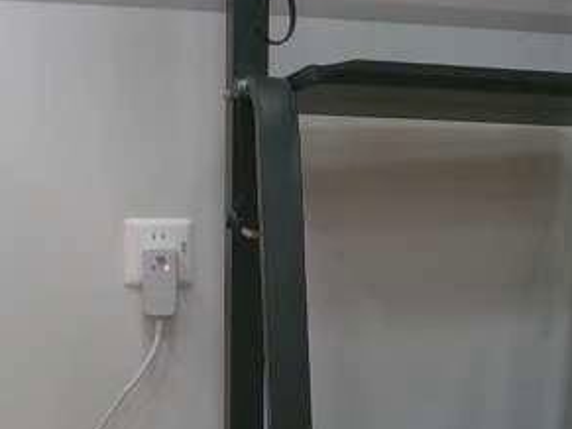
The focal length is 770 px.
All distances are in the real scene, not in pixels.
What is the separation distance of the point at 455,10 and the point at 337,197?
0.970 feet

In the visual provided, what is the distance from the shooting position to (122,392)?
0.978m

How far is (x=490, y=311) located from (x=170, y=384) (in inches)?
18.49

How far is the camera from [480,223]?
43.23 inches

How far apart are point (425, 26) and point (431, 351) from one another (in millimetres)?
442

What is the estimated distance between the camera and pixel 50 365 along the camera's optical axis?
95.7 cm

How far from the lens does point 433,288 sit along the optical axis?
108.5cm

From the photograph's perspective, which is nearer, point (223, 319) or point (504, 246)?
point (223, 319)

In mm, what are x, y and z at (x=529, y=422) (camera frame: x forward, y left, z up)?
(1133, -367, -313)

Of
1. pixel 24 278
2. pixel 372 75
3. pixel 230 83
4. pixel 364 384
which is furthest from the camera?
pixel 364 384

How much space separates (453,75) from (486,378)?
0.541 meters

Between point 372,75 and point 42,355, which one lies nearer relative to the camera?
point 372,75

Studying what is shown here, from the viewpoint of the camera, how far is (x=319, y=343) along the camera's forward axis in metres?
1.045

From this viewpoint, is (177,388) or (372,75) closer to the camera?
(372,75)

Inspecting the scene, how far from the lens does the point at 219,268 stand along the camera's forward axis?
1.007 m

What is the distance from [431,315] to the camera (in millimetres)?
1086

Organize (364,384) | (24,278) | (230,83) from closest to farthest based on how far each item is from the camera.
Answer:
(230,83) < (24,278) < (364,384)

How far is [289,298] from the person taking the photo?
2.400 feet

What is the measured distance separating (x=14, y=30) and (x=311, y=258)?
0.458 m

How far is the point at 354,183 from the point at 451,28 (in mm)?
245

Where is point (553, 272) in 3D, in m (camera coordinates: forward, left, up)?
(1.132, -0.391, -0.087)

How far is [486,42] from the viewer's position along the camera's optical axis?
1.090m

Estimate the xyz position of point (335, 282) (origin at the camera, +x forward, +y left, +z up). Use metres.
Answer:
(1.048, -0.067, -0.094)
